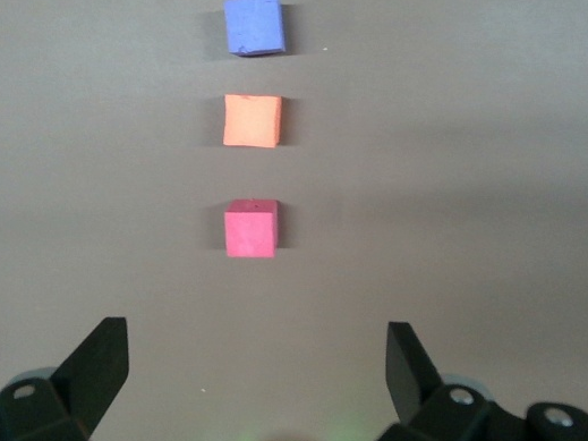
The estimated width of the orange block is 0.064 m.
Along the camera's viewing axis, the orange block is 0.521 m out.
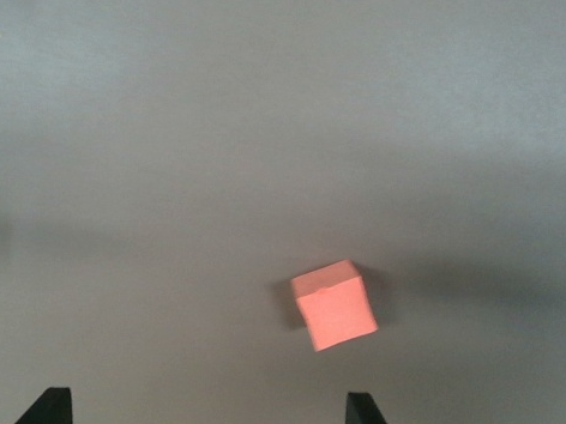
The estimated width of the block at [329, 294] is 0.062 m.
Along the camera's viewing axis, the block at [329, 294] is 0.441 m out.
